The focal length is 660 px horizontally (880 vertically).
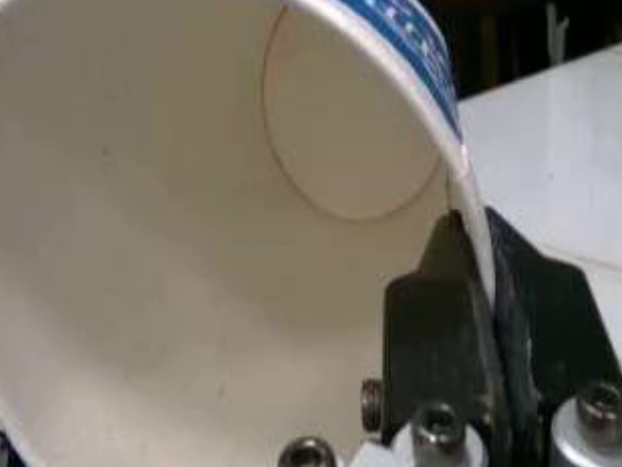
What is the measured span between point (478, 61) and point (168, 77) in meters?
1.473

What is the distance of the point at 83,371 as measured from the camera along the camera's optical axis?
162 mm

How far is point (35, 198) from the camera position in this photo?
0.147 meters

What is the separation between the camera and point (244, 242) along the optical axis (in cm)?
18.2

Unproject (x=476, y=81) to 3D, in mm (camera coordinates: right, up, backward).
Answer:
(406, 280, -1549)

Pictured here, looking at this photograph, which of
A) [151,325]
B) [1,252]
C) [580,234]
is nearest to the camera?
[1,252]

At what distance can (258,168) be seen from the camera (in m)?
0.182

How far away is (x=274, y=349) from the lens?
18.1 centimetres

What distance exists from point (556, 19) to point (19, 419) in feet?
8.218

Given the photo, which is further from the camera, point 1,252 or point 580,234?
point 580,234

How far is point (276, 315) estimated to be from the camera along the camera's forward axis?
183 millimetres

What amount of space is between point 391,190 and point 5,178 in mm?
93

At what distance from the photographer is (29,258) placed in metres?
0.151

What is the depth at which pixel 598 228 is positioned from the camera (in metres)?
0.492

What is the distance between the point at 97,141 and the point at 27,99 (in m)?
0.018

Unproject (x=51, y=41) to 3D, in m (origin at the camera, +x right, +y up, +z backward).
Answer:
(-0.048, 0.027, -0.130)

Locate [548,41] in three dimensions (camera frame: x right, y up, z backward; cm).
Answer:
(92.3, 56.2, -241.9)

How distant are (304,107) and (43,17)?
0.070m

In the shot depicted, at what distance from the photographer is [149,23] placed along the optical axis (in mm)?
140

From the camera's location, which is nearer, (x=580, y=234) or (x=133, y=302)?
(x=133, y=302)

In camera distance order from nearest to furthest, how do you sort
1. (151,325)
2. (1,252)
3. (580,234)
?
(1,252) < (151,325) < (580,234)

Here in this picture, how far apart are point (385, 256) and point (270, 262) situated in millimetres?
32

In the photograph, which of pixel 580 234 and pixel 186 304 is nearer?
pixel 186 304
